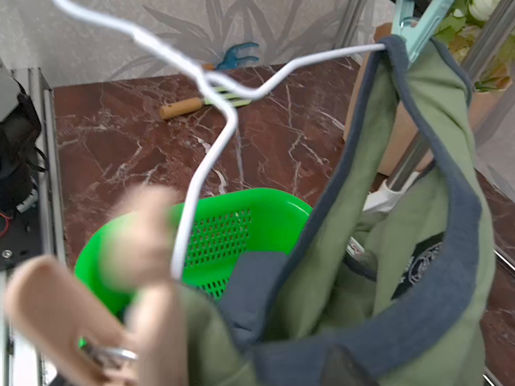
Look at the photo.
Forward distance along the gripper's axis, fingertips to the green basket @ (254, 219)?
=> Roughly 28.6 cm
Which direction and how far sideways to align the fingertips with the clothespin @ (129, 370)?
=> 1.8 cm to the left
With respect to the gripper, is the green basket @ (254, 219) located on the left or on the right?
=> Right
